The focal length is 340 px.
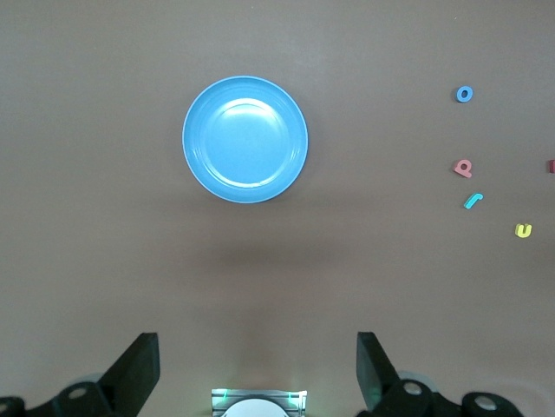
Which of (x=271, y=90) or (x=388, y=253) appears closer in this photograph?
(x=271, y=90)

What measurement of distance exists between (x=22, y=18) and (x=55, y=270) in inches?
16.02

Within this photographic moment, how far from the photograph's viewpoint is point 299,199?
0.577m

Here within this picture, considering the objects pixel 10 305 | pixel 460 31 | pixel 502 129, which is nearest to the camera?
pixel 460 31

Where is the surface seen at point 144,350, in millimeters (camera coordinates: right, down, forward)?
(-54, 55, 134)

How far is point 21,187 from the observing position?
0.562 meters

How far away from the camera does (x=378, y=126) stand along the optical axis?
0.548 meters

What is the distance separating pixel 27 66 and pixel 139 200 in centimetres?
25.9

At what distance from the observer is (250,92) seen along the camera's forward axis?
52.4cm

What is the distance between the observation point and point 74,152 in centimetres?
54.9

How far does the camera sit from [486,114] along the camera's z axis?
0.546 metres

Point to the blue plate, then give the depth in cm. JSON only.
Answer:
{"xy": [244, 139], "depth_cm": 54.4}

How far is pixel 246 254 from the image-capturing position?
601mm

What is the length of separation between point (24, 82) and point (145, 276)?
364 mm

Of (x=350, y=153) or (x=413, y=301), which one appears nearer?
(x=350, y=153)

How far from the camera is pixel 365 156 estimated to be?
0.561 m

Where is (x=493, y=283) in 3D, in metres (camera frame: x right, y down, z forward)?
(0.402, 0.134, 0.626)

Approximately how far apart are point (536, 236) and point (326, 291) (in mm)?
393
